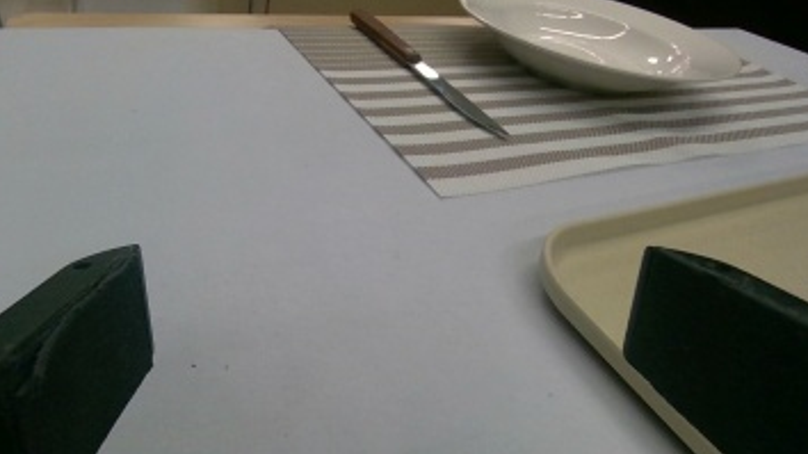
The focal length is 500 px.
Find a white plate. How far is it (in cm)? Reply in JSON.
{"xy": [596, 33], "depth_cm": 44.4}
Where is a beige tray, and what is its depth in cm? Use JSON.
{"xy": [592, 270], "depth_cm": 20.6}
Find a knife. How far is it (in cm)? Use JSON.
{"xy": [427, 76], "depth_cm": 34.4}
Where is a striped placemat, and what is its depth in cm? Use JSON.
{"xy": [585, 135], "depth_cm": 31.4}
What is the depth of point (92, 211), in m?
0.202
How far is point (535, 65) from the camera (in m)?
0.362
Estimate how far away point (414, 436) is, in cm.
14.3
